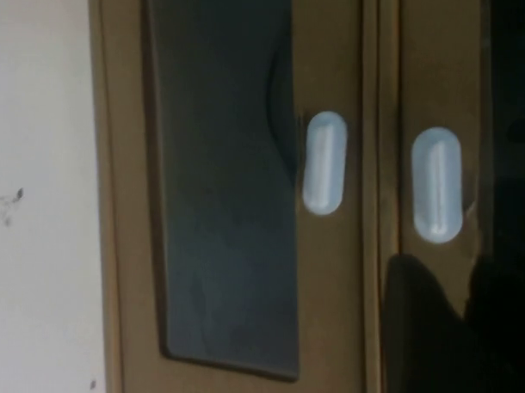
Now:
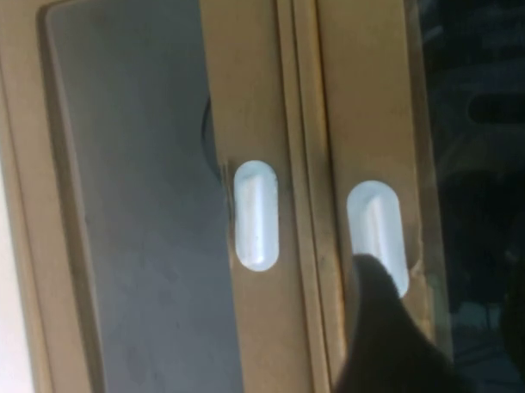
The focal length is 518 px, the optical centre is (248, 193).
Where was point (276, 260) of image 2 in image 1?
[339, 204]
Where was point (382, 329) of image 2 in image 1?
on the gripper
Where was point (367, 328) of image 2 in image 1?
on the gripper
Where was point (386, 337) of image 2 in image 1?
on the gripper
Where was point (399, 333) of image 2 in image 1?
on the gripper
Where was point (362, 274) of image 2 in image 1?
on the gripper
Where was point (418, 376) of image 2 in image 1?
on the gripper
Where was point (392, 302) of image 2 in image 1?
on the gripper
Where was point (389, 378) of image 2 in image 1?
on the gripper
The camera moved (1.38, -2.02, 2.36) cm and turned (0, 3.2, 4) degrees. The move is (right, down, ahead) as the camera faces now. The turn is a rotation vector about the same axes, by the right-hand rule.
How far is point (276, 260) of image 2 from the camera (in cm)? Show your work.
In image 1: (339, 204)
Lens distortion: small
Without the rotation = (339, 204) rotated by (0, -3.2, -4) degrees = (310, 199)
Parallax in y = 199 - 260 = -61 px
Pixels from centre = 199 - 193 = 6 px
Depth = (focal length * move down - pixels from centre * move ahead) / parallax = (518 * (-2.02) - 6 * 2.36) / (-61) = (-1046.36 - 14.16) / (-61) = -1060.52 / (-61) = 17.4 cm
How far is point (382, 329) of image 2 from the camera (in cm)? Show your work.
In image 1: it moves with the camera, so can't triangulate
Depth by eye ~ 8.2 cm
